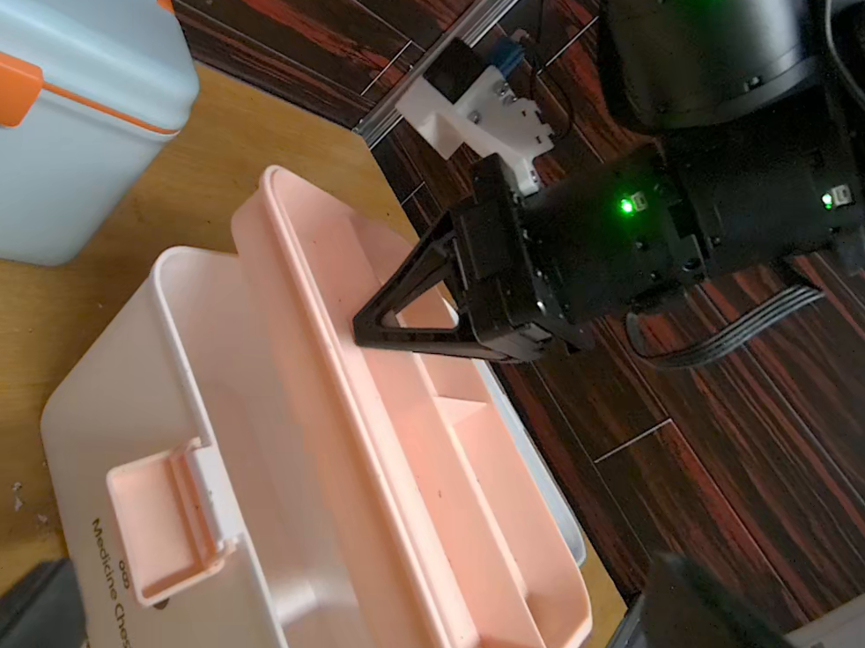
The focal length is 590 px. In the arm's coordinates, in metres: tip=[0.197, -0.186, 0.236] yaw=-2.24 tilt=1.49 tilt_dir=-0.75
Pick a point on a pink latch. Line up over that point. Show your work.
Pink latch: at (169, 492)
Spot straight below the gripper: below the image
Offset right in the image ≈ 0.017 m
Offset up in the image ≈ 0.088 m
Image right, in the arm's axes = (cos(yaw), sin(yaw)) = (cos(-2.24), sin(-2.24)) = (-0.620, -0.784)
Image up, in the arm's axes = (-sin(yaw), cos(yaw)) = (0.784, -0.620)
Move = offset right * image right + offset up * image up = 0.017 * (-0.620, -0.784) + 0.088 * (0.784, -0.620) = (0.058, -0.068) m
New position = tip + move = (0.197, -0.186) + (0.058, -0.068) = (0.255, -0.254) m
Length of the move = sqrt(0.058^2 + (-0.068)^2) = 0.089 m
Already lined up (within 0.02 m)? 0.089 >= 0.02, so no
